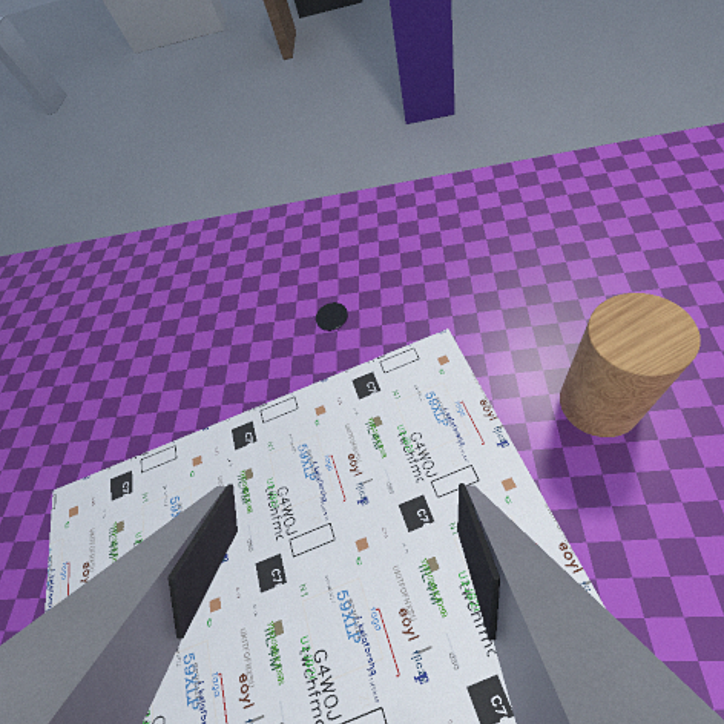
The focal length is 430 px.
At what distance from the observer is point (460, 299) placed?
31.2cm

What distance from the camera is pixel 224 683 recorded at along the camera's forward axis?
22.6 centimetres

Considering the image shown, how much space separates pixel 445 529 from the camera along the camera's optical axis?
0.782ft

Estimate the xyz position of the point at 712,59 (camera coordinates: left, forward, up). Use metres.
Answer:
(-1.337, 1.625, 1.155)

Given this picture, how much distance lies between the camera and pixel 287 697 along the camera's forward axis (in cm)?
21.7

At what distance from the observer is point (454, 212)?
0.355 metres

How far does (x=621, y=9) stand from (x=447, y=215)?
2388mm

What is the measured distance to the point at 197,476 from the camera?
288mm

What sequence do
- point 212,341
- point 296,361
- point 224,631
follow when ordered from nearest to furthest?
point 224,631, point 296,361, point 212,341

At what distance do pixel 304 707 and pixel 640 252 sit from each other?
0.342 meters

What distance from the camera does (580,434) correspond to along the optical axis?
0.248 metres

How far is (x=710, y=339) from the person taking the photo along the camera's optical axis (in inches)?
10.16

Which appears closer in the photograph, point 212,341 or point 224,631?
point 224,631

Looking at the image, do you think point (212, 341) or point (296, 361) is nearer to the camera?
point (296, 361)

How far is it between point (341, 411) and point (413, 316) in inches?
3.42

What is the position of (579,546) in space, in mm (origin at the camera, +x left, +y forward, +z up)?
(-112, 221, -94)

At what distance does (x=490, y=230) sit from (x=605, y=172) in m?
0.105
